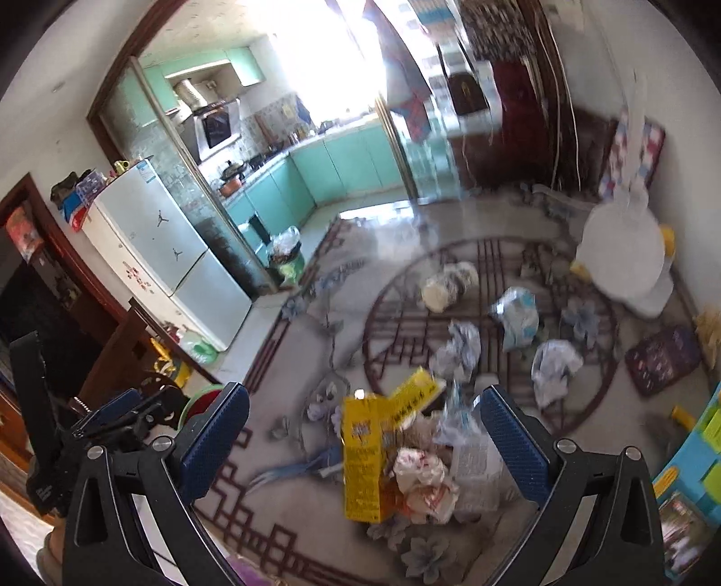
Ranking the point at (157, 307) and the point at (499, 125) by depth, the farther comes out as the point at (157, 307).
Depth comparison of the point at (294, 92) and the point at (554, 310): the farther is the point at (294, 92).
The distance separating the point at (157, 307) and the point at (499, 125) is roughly two hundred thirty-six centimetres.
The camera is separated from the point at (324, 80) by two hundred thirty-seven centimetres.
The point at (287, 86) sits two hundred forty-seven centimetres from the camera.
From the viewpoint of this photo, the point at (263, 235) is two hundred thirty-five centimetres away.
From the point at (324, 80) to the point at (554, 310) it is three hundred thirty-two centimetres.
